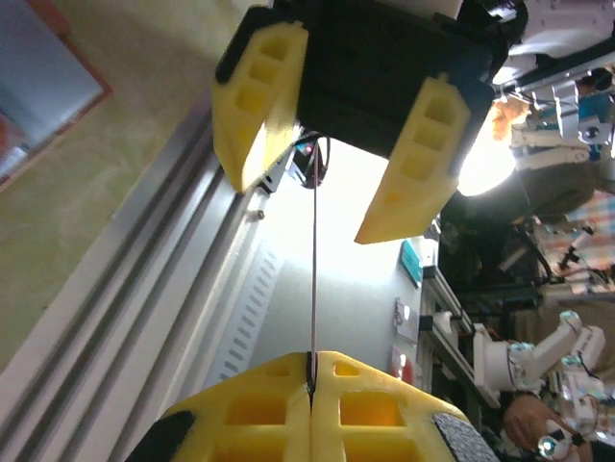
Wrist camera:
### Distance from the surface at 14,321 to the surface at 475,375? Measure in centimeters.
89.4 cm or so.

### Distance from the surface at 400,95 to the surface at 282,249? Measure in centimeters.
27.3 cm or so.

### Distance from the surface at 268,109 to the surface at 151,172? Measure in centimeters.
20.1 cm or so.

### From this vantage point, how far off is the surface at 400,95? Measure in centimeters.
About 16.7 cm.

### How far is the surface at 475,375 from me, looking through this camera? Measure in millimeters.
858 mm.

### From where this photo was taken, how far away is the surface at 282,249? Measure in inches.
16.5 in, roughly.

